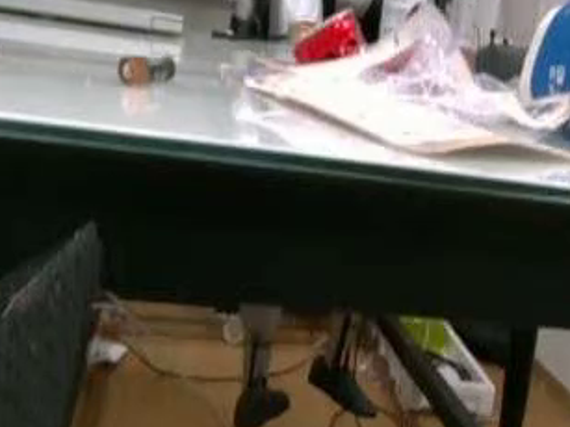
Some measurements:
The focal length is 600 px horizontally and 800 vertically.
Relative to the camera, is the point at [552, 78] nearer than the point at [199, 190]?
a: Yes
b: No
b: No
How far back from the lens is the point at [132, 411]?
a: 323.1 centimeters
b: 157.5 centimeters
b: 157.5 centimeters
Out of the point at [370, 409] and the point at [138, 255], which one is the farther away?
a: the point at [138, 255]
b: the point at [370, 409]
b: the point at [370, 409]
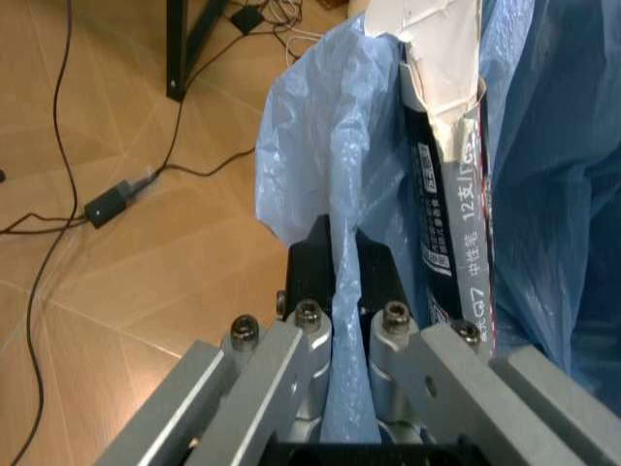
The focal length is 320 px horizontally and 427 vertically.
Relative to the camera, is the point at [283, 256] nearer than the point at [112, 302]?
a: No
b: Yes
a: No
How far back from the lens is the point at [153, 62]?
a: 118.4 centimeters
b: 242.7 centimeters
a: 118.4 centimeters
Out of the point at [164, 357] and the point at [83, 111], which one is the farther away?
a: the point at [83, 111]
b: the point at [164, 357]
a: the point at [83, 111]
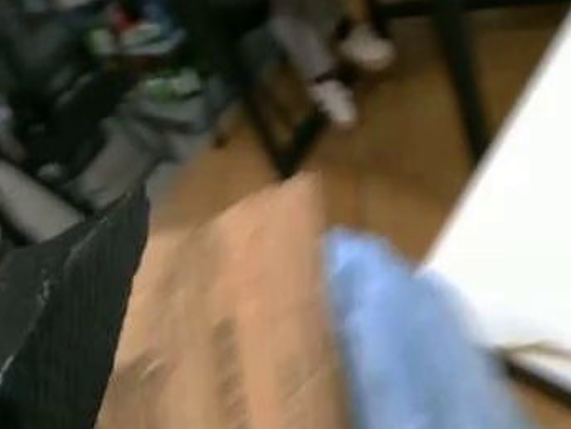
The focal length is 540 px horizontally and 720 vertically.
Relative to the camera, is the point at [558, 367] nearer than the point at [144, 119]?
a: No
b: Yes
b: Yes
How far back from the lens is the point at [316, 141]?
a: 133.3 centimeters
b: 206.7 centimeters
b: 206.7 centimeters
Out of the point at [297, 28] and the point at [500, 200], which one is the farther away?
a: the point at [500, 200]
b: the point at [297, 28]
b: the point at [297, 28]
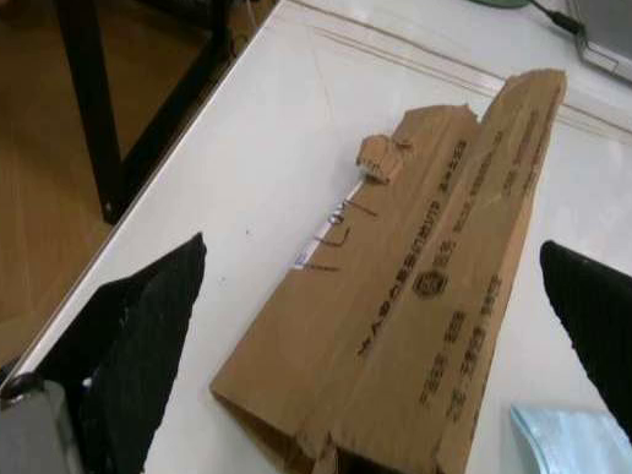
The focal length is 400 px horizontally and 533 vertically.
Relative to the camera, is the point at [582, 333] nearer than the point at [129, 190]?
a: No
b: Yes
b: Yes
How far back from the lens is the point at [366, 162]?
a: 35.3 centimeters
b: 24.3 centimeters
b: 24.3 centimeters
Out of the point at [115, 71] and the point at [579, 44], which one is the farther away?
a: the point at [579, 44]
b: the point at [115, 71]
b: the point at [115, 71]
